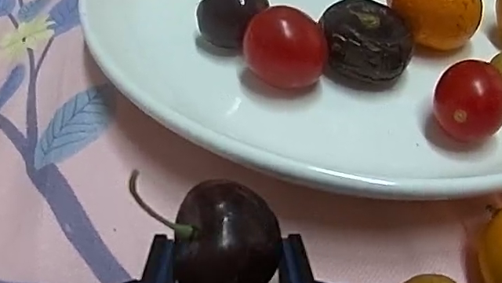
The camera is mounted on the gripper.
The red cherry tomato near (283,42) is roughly 32 mm across.
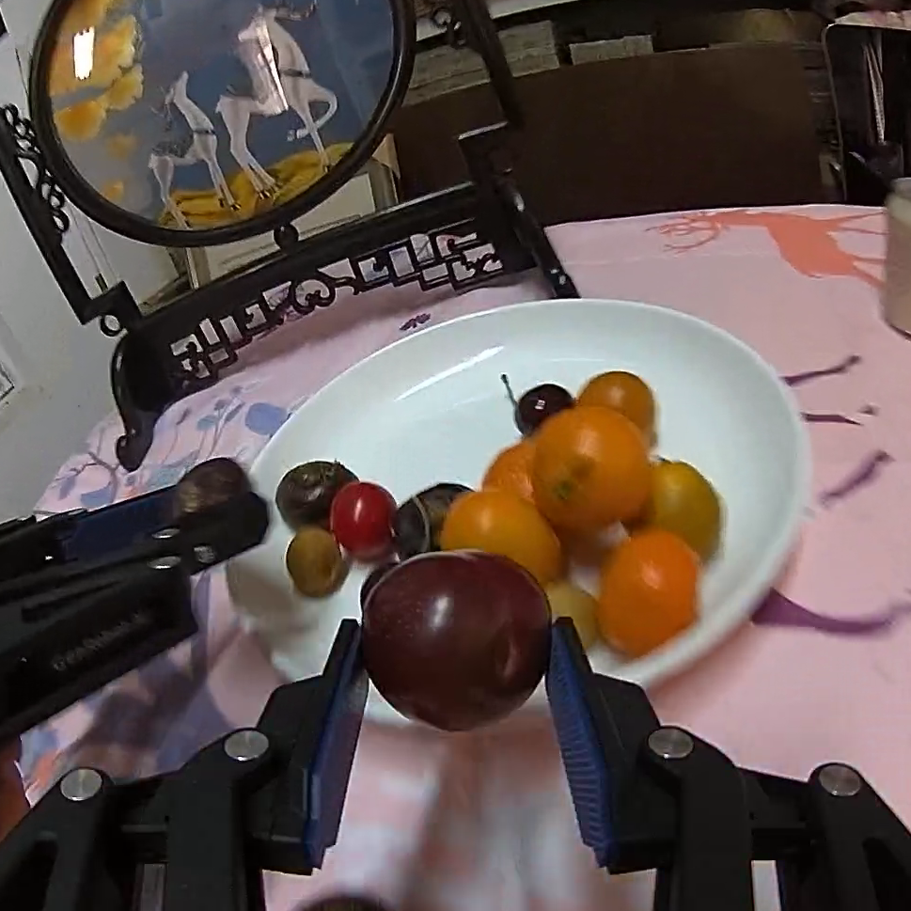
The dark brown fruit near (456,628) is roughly 37 mm across.
